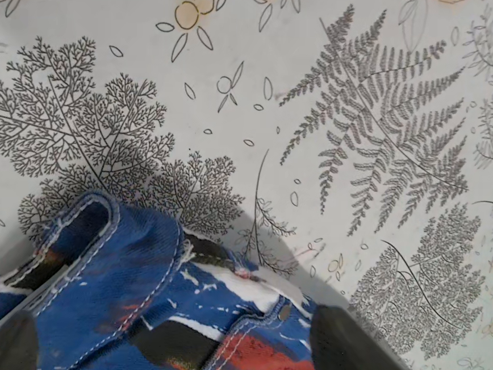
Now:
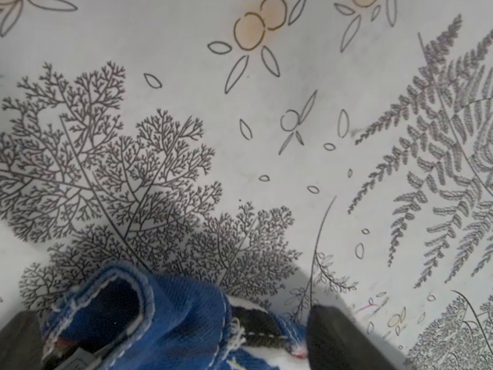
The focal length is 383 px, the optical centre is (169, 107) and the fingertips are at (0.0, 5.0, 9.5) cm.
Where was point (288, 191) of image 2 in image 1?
[228, 143]
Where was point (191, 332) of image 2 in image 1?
[151, 246]
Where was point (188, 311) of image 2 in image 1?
[148, 229]
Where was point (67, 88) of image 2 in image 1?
[53, 56]
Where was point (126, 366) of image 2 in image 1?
[100, 266]
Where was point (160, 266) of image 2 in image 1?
[128, 202]
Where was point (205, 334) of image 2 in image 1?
[162, 248]
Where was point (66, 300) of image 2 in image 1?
[54, 221]
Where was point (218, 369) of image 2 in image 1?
[174, 277]
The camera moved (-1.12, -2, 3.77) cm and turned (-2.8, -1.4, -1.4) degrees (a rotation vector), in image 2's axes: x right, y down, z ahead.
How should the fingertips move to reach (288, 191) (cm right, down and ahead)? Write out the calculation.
Same point in image 1: (228, 143)
Lens distortion: small
With the camera's turn undone = (228, 143) rotated by (2.8, 1.4, 1.4) degrees = (237, 126)
Shift in y = 126 − 191 = -65 px
Pixels from centre = 126 − 107 = 19 px
Depth = (focal length × move down − pixels from centre × move ahead) ÷ shift = (383 × (-2) − 19 × 3.77) ÷ (-65) = (-766 − 71.63) ÷ (-65) = -837.63 ÷ (-65) = 12.9 cm
Right of the camera ≈ 4.0 cm
Down from the camera ≈ 2.6 cm
From the fingertips = (right, down, depth) − fingertips = (4.0, 2.6, 12.9) − (0.0, 5.0, 9.5) = (4.0, -2.4, 3.4) cm
Would closing now pinch that exact spot? no
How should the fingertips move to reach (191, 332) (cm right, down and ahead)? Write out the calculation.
Same point in image 1: (151, 246)
Lens distortion: small
With the camera's turn undone = (151, 246) rotated by (2.8, 1.4, 1.4) degrees = (157, 225)
Shift in y = 225 − 332 = -107 px
Pixels from centre = 225 − 107 = 118 px
Depth = (focal length × move down − pixels from centre × move ahead) ÷ shift = (383 × (-2) − 118 × 3.77) ÷ (-107) = (-766 − 444.86) ÷ (-107) = -1210.86 ÷ (-107) = 11.3 cm
Right of the camera ≈ 0.7 cm
Down from the camera ≈ 6.2 cm
From the fingertips = (right, down, depth) − fingertips = (0.7, 6.2, 11.3) − (0.0, 5.0, 9.5) = (0.7, 1.2, 1.8) cm
Would closing now pinch that exact spot? no
